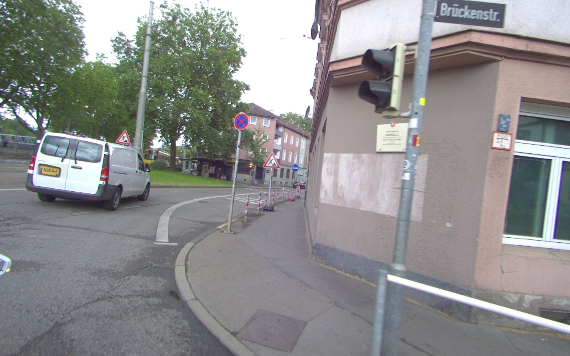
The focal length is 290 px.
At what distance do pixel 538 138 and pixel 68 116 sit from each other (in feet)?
197

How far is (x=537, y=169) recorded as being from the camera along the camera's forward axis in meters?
3.90

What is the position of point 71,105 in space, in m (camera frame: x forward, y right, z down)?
(47.98, -35.10, -12.66)

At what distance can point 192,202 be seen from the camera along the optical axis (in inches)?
542

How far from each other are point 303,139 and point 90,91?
43.5 metres

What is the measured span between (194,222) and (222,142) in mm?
27167

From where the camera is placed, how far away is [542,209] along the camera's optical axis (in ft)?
13.1

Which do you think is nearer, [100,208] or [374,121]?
[374,121]

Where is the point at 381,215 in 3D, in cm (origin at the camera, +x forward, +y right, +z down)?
(448, 146, 44)

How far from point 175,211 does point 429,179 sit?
27.9 ft

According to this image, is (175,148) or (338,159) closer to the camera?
(338,159)

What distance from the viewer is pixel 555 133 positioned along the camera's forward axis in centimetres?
391

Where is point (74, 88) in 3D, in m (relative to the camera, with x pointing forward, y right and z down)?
(45.05, -32.61, -14.47)

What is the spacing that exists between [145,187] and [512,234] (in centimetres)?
1144

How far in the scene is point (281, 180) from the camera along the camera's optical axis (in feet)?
209

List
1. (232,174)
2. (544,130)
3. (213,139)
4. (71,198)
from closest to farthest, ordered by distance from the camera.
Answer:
1. (544,130)
2. (71,198)
3. (213,139)
4. (232,174)

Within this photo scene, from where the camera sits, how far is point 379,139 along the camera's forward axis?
14.9 ft

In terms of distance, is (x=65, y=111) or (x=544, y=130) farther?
(x=65, y=111)

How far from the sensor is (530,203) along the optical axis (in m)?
4.00

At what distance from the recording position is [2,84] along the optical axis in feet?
102

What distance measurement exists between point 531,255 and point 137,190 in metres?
10.8

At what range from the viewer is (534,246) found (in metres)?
3.89

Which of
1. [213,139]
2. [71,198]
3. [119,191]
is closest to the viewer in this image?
[71,198]
